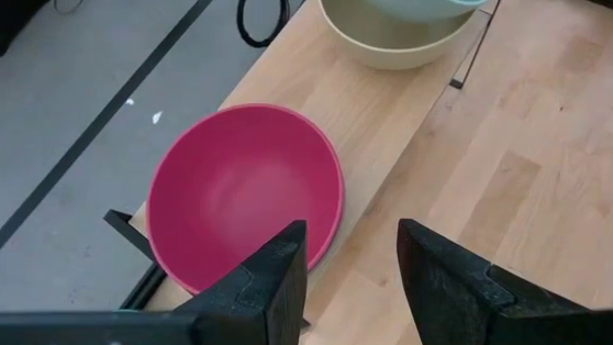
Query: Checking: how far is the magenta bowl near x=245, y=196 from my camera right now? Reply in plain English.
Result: Its depth is about 310 mm.
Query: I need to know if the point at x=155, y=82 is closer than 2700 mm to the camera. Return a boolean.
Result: True
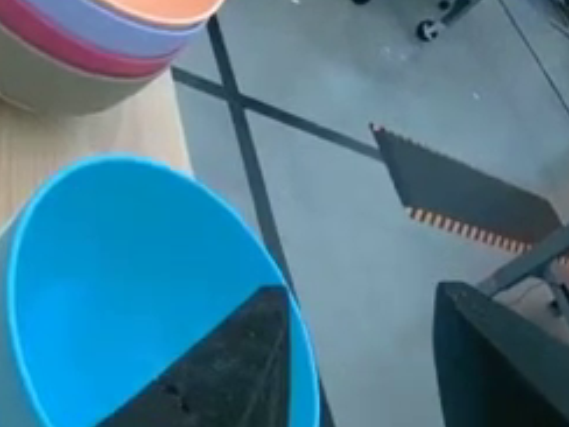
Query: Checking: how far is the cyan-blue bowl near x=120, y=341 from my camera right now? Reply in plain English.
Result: Its depth is about 340 mm.
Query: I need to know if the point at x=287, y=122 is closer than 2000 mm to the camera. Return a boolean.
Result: False
